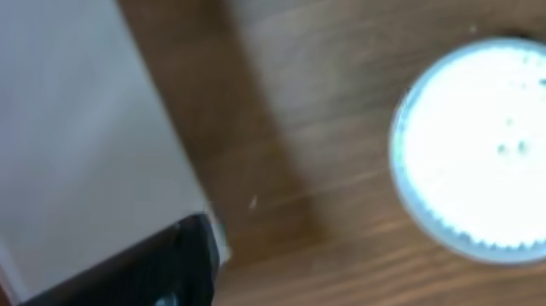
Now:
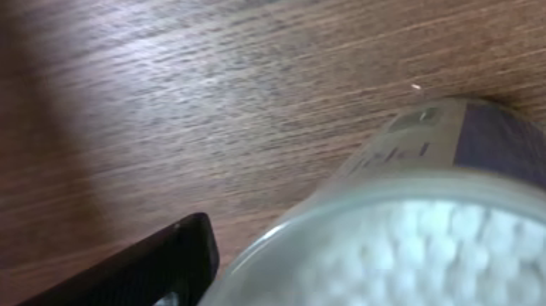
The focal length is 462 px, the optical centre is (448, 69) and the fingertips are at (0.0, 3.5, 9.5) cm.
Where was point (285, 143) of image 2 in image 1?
[391, 68]
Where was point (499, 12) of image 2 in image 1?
out of view
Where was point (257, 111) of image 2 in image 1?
[372, 48]
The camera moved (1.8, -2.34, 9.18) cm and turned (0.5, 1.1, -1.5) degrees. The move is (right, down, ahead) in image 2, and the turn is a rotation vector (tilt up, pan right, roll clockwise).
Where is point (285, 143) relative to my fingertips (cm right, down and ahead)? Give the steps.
Match in image 1: (391, 68)
Lens distortion: small
Corrected for the turn = (391, 68) rotated by (-0.5, -1.1, 1.5) degrees = (382, 70)
Disparity in x = 382 - 285 = 97 px
Pixels from centre = 382 - 448 = -66 px
Depth = (focal length * move right - pixels from centre * move ahead) / disparity = (462 * 1.8 - (-66) * 9.18) / 97 = (831.6 - (-605.88)) / 97 = 1437.48 / 97 = 14.8 cm
Right of the camera = (x - centre x) * depth / focal length = (285 - 448) * 14.8 / 462 = -5.2 cm
Down from the camera = (y - centre y) * depth / focal length = (143 - 69) * 14.8 / 462 = 2.4 cm
From the fingertips = (right, down, depth) - fingertips = (-5.2, 2.4, 14.8) - (0.0, 3.5, 9.5) = (-5.2, -1.1, 5.3) cm
Between the fingers? no
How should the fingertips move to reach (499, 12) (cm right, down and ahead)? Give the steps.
Match in image 1: out of view, so can't triangulate
Estimated depth: about 13.8 cm
Right of the camera = (x - centre x) * depth / focal length = (499 - 448) * 13.8 / 462 = 1.5 cm
Down from the camera = (y - centre y) * depth / focal length = (12 - 69) * 13.8 / 462 = -1.7 cm
From the fingertips = (right, down, depth) - fingertips = (1.5, -1.7, 13.8) - (0.0, 3.5, 9.5) = (1.5, -5.2, 4.3) cm
Between the fingers? no
